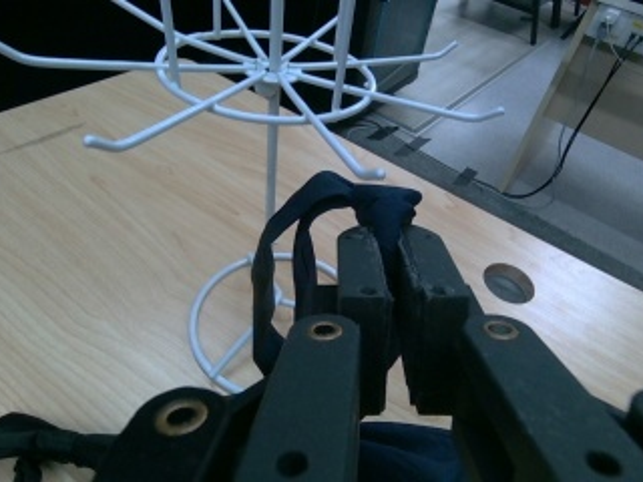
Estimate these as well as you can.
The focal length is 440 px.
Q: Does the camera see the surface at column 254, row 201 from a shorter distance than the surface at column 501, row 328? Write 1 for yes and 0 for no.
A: 0
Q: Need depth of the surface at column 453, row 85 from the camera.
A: It's about 219 centimeters away.
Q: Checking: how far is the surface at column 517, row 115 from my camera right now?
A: Depth: 203 centimeters.
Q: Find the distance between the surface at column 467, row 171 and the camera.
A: Looks like 167 centimeters.
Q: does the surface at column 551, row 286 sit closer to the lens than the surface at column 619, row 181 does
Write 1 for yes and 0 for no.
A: 1
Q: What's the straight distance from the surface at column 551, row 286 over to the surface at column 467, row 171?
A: Estimated: 136 centimeters.
